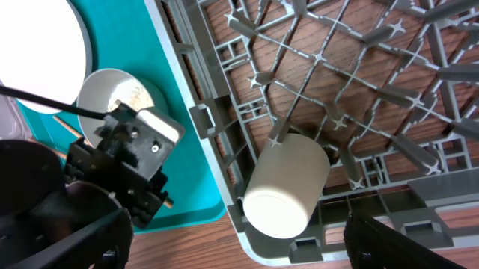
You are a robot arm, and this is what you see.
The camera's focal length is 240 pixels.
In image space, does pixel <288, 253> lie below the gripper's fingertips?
yes

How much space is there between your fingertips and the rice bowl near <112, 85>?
31.2 cm

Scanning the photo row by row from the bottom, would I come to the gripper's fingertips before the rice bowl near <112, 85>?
yes

